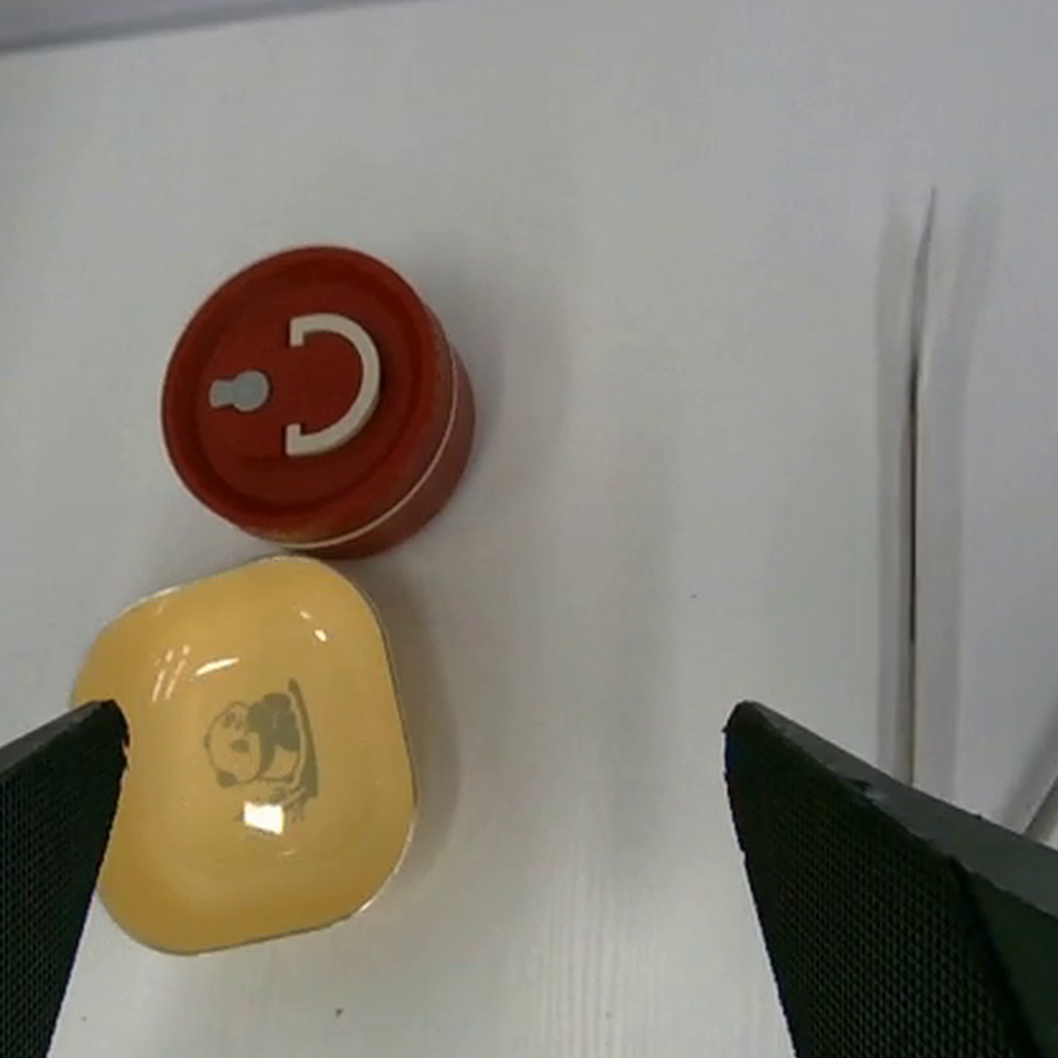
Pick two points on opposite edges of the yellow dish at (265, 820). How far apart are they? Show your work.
Actual size ≈ 14.0 cm
Edge pixels: (206, 580), (276, 934)
Size in the image = √((276 − 206)² + (934 − 580)²) = 361 px
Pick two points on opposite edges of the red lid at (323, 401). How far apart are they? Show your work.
Actual size ≈ 11.0 cm
Edge pixels: (198, 495), (434, 318)
Size in the image = √((434 − 198)² + (495 − 318)²) = 295 px
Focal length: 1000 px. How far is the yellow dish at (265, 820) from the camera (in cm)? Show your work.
Distance = focal length × actual size ÷ size in the image = 1000 × 14.0 ÷ 361 = 38.8 cm
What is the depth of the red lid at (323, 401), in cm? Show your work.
Distance = focal length × actual size ÷ size in the image = 1000 × 11.0 ÷ 295 = 37.3 cm
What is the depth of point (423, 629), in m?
0.403
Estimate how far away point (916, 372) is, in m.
0.362
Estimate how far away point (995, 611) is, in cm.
33.8
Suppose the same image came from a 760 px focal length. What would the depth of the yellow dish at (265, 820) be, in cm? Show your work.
Distance = focal length × actual size ÷ size in the image = 760 × 14.0 ÷ 361 = 29.5 cm
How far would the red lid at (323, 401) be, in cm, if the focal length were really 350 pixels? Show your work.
Distance = focal length × actual size ÷ size in the image = 350 × 11.0 ÷ 295 = 13.1 cm
